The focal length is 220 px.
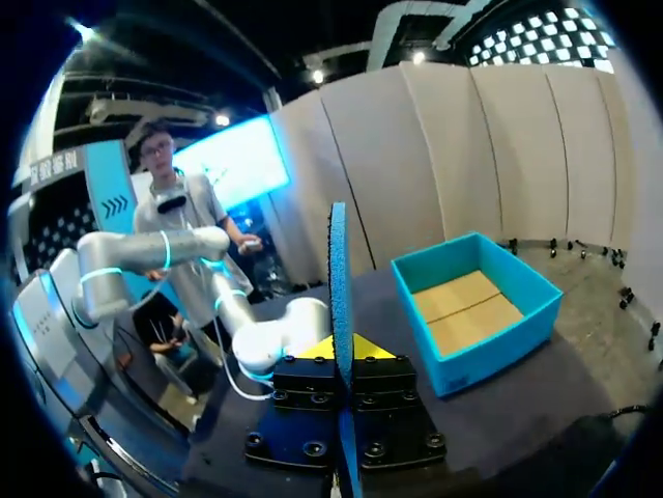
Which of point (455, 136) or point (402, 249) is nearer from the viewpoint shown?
point (455, 136)

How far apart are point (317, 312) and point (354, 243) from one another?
1565mm

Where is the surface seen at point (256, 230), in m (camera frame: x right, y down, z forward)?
(-0.926, -0.249, 2.105)

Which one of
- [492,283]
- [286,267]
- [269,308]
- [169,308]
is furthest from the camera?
[286,267]

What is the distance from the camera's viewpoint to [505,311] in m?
0.448

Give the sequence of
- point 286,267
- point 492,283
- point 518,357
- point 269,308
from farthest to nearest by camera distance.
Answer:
point 286,267
point 269,308
point 492,283
point 518,357

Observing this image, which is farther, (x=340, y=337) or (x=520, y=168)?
(x=520, y=168)

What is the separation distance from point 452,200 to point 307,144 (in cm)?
129.1

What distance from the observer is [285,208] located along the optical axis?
6.386ft

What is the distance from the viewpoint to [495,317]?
448mm

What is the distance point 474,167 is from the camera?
1555mm

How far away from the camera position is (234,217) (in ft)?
6.560

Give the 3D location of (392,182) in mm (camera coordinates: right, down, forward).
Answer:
(359, -574, 1630)

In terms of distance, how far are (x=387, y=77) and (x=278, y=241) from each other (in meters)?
1.822

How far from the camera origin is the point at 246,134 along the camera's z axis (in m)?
1.427

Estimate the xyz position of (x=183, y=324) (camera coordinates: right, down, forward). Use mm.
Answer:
(-1332, 566, 1359)

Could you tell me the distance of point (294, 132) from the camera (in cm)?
162.3

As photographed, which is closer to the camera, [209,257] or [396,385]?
[396,385]

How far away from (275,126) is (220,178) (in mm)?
677

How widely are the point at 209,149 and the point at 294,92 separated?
462.3 centimetres

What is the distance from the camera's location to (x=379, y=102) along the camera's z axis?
1.351 meters

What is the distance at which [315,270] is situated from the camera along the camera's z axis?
2.210 metres

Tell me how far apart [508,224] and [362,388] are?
7.915 ft
